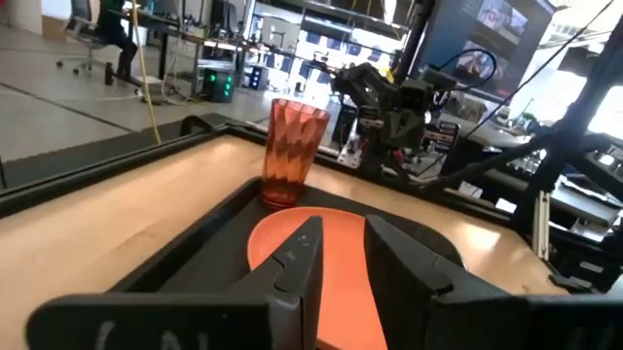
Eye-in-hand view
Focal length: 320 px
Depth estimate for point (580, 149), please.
25 inches.
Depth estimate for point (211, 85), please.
168 inches.
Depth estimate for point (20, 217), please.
13 inches.
